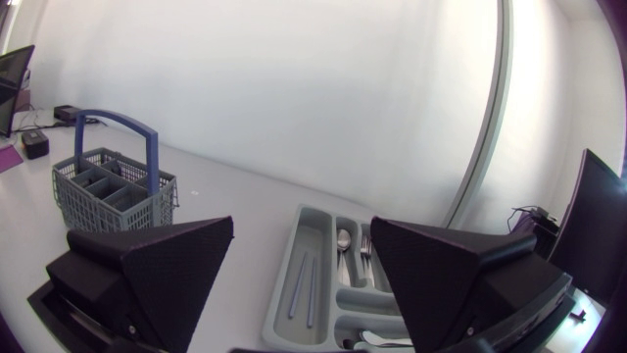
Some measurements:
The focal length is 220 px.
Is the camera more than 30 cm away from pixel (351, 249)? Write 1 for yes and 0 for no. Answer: 1
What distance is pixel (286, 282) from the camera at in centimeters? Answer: 34.1
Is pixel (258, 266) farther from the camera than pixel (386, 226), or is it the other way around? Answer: pixel (258, 266)
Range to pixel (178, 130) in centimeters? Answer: 77.0
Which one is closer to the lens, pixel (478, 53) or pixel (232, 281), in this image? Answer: pixel (232, 281)
